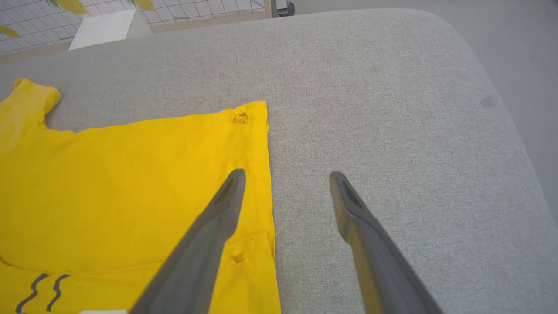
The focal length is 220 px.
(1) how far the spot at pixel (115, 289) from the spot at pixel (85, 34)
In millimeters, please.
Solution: ~948 millimeters
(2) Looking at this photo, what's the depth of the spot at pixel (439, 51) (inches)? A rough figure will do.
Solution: The depth is 12 inches.
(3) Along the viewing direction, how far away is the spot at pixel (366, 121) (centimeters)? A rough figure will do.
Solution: Close to 25 centimeters.
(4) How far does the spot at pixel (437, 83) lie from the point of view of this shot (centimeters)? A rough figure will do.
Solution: It's 27 centimeters away.
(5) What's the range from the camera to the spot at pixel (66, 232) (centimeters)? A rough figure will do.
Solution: It's 22 centimeters away.
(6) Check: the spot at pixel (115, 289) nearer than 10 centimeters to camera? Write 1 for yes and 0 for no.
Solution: 0
